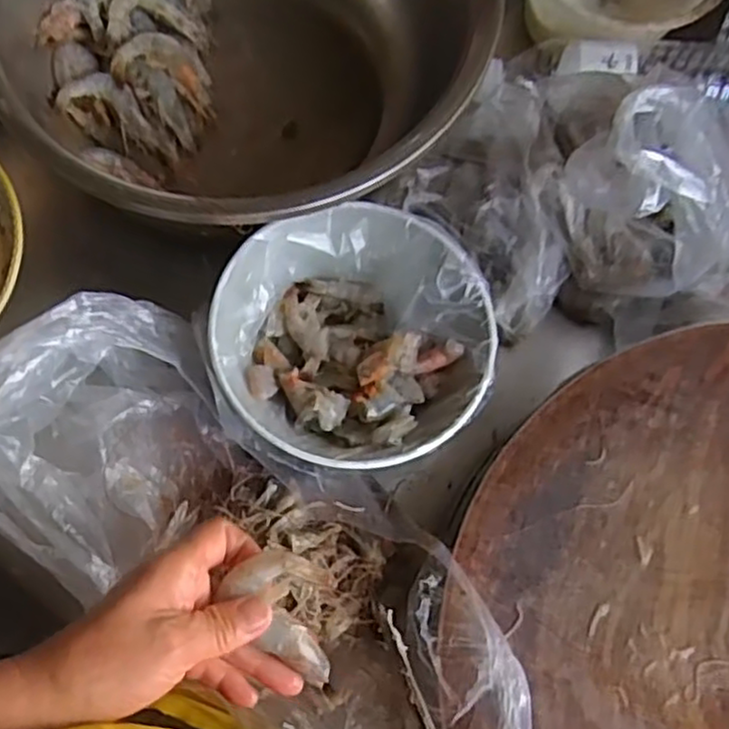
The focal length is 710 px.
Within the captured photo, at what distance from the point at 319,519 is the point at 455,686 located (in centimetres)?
13.3

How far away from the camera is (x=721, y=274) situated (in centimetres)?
55.1

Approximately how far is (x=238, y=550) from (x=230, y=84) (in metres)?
0.461

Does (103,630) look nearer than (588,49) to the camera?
Yes

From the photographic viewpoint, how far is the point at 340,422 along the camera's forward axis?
1.594ft

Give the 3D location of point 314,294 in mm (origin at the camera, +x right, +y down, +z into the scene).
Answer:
(-40, -48, 543)

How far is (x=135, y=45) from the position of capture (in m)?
0.629

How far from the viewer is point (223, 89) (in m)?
0.647

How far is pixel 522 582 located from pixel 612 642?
0.211 ft

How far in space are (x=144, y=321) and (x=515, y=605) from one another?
30.2 cm

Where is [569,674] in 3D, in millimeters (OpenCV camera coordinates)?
(122, 189, 433)

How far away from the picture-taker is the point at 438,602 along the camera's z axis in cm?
43.4

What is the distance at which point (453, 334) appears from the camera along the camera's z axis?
517mm

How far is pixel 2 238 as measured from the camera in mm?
511

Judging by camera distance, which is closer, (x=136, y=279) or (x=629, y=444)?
(x=629, y=444)

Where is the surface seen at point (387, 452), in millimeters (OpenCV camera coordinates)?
(13, 59, 468)

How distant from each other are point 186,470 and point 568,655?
0.276 m

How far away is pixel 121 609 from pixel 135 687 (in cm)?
3.3

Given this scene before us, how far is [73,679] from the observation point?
0.857ft

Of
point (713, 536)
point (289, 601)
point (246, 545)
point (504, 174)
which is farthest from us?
point (504, 174)

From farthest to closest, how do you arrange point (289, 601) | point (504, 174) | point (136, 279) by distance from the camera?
point (136, 279), point (504, 174), point (289, 601)

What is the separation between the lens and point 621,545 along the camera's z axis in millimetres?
468

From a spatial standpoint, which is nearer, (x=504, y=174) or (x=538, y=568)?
(x=538, y=568)
